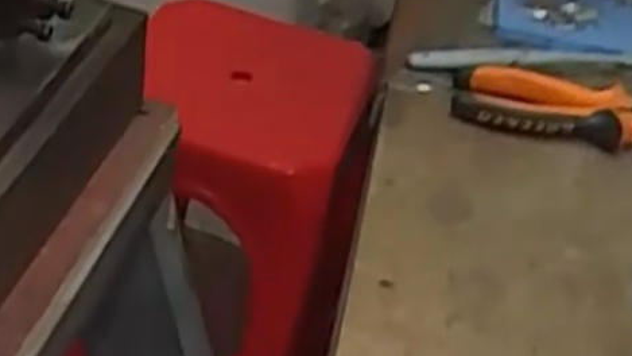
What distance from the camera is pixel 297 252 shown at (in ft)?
3.648

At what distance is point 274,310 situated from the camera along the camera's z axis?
1152mm

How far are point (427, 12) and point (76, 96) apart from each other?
1.038ft

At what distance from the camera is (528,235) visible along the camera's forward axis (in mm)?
624

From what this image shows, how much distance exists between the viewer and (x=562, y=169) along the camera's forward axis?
26.81 inches

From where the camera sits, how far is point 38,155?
57.1 centimetres

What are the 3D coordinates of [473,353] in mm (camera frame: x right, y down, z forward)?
(79, 88, 552)

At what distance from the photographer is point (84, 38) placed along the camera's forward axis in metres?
0.619

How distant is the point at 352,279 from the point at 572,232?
13.4 cm

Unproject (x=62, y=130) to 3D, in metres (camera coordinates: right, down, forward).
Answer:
(-0.141, -0.027, 0.589)

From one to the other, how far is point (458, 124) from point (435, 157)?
35mm

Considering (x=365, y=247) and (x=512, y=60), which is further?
(x=512, y=60)

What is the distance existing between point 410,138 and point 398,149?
15mm

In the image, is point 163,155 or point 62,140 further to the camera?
point 163,155

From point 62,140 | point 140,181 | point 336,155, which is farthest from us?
point 336,155

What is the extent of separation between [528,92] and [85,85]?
290 mm

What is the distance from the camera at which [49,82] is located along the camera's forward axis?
581mm

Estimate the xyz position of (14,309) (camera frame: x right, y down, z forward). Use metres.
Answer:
(-0.163, 0.071, 0.572)

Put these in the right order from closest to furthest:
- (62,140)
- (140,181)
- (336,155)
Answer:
(62,140), (140,181), (336,155)

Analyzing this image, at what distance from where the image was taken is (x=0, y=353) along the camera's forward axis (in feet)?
1.769

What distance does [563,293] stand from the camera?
1.949ft

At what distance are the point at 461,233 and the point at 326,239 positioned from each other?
49.0cm
